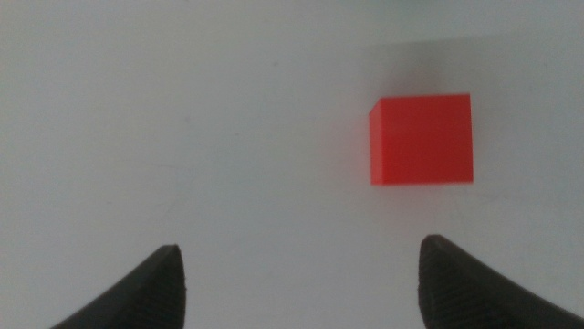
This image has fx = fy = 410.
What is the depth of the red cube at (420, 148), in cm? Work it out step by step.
Actual size ≈ 4.7 cm
Edge pixels: (419, 96), (422, 184)
Size in pixels = √((422 - 419)² + (184 - 96)²) = 88 px
Depth = focal length × actual size / size in pixels = 410 × 4.7 / 88 = 21.9 cm
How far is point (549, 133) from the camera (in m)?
0.271
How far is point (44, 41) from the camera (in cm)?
29.5
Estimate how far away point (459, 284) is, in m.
0.092
